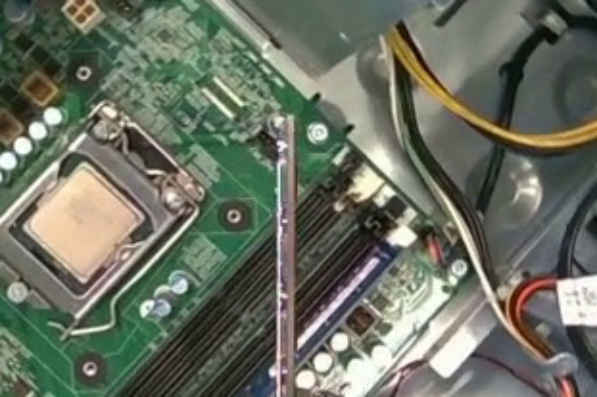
Question: How wide do my fingers need to spread to hold the processor socket located at x=96, y=219? Roughly is fine.
Answer: approximately 0.07 meters

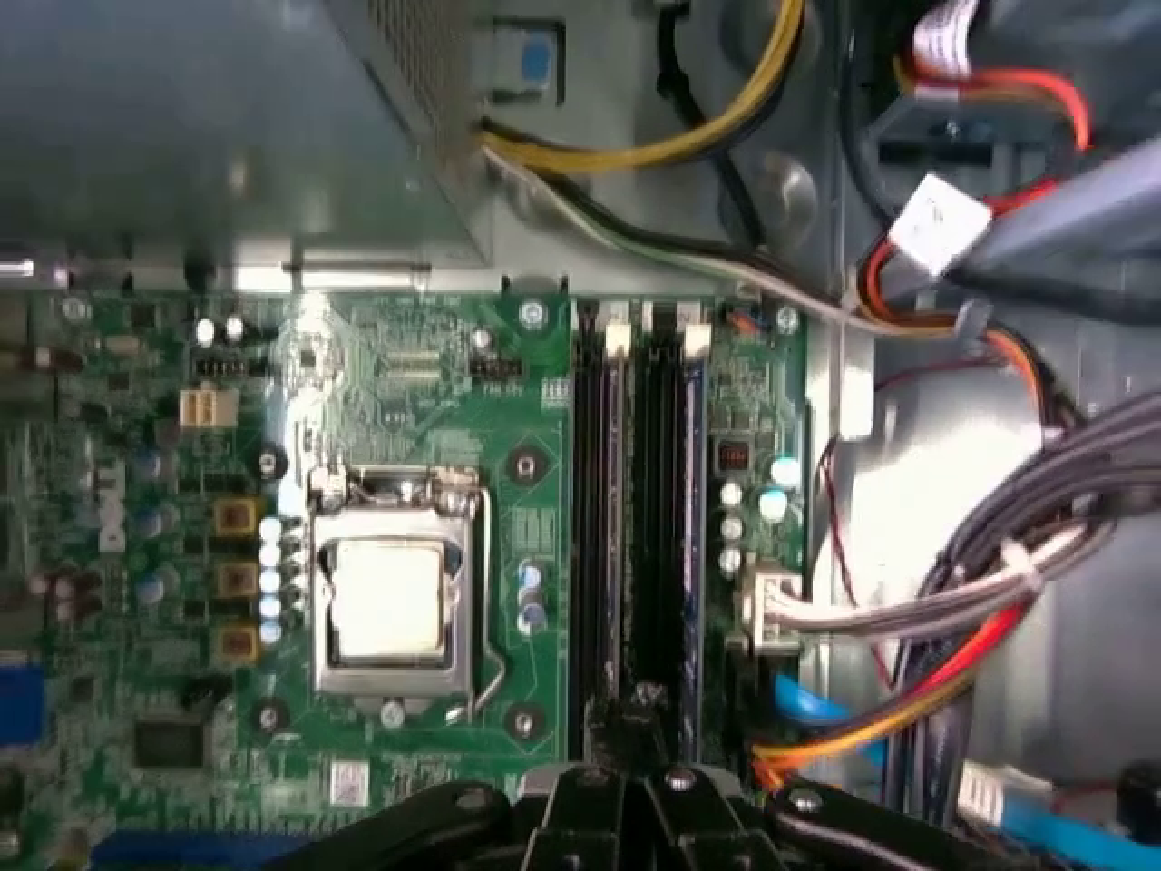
Question: How wide do my fingers need to spread to hold the CPU socket? Roughly is fine.
Answer: approximately 0.05 meters

